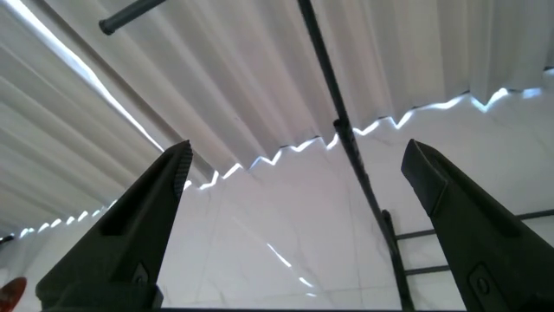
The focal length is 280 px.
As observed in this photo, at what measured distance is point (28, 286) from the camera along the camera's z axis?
6.421 feet

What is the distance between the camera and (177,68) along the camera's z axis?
1254 mm

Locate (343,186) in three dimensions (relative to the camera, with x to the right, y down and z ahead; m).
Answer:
(0.340, 0.145, 1.378)

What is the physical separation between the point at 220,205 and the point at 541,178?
146.1cm

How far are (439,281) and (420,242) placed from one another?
0.151 meters

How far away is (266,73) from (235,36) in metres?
0.218

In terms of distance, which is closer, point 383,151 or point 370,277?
point 370,277

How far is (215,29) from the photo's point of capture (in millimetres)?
1142

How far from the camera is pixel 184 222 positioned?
1.684 meters

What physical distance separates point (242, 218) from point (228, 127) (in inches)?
19.72

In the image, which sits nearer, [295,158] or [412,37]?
[412,37]

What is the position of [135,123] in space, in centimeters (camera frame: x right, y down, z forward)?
(-72.4, -17.6, 146.4)

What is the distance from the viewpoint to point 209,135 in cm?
157.0

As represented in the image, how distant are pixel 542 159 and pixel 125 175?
2153 millimetres

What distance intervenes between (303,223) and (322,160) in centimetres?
37.0

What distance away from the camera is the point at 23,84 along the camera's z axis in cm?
131.5

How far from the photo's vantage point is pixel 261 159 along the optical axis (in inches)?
68.17

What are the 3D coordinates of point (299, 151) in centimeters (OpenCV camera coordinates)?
(15.1, -3.5, 164.2)

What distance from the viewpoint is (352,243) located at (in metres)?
1.186

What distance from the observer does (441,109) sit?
1.405 metres

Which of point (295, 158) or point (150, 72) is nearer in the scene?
point (150, 72)
